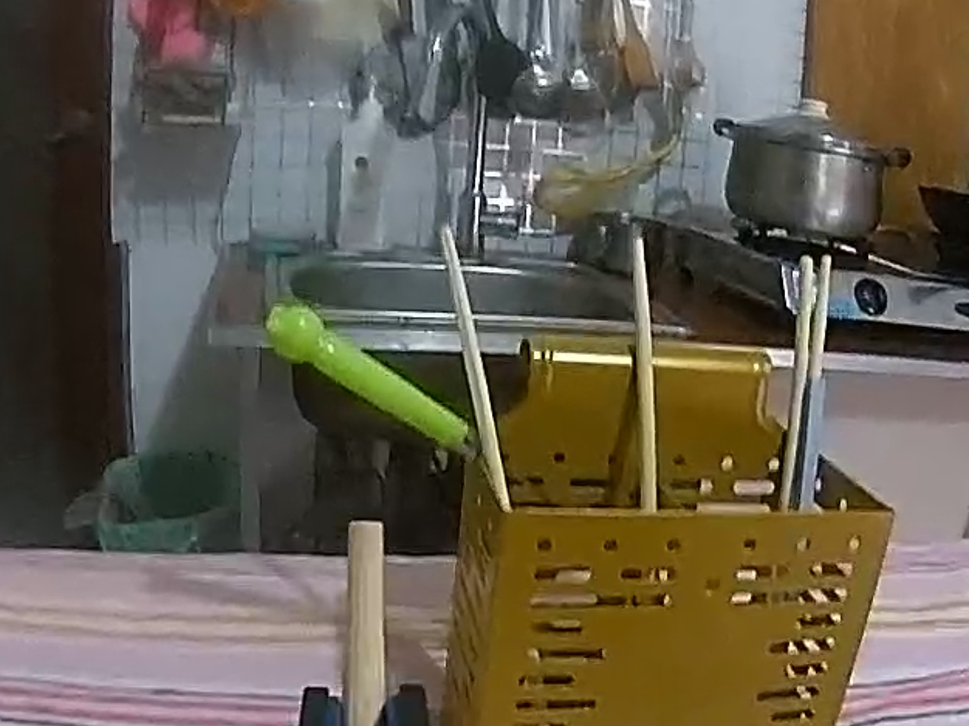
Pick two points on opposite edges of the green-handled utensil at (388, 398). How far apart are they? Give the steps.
Real size ~ 8.4 cm
Endpoints: (269, 312), (461, 451)
Apparent size = sqrt((461 - 269)**2 + (451 - 312)**2) = 237 px
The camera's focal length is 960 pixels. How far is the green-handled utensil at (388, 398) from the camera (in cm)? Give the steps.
Depth = focal length * real size / apparent size = 960 * 8.4 / 237 = 34.0 cm
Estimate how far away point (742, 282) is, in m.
1.257
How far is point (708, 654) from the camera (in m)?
0.323
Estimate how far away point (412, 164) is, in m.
1.471
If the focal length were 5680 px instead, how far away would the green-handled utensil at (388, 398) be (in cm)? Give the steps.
Depth = focal length * real size / apparent size = 5680 * 8.4 / 237 = 201.3 cm
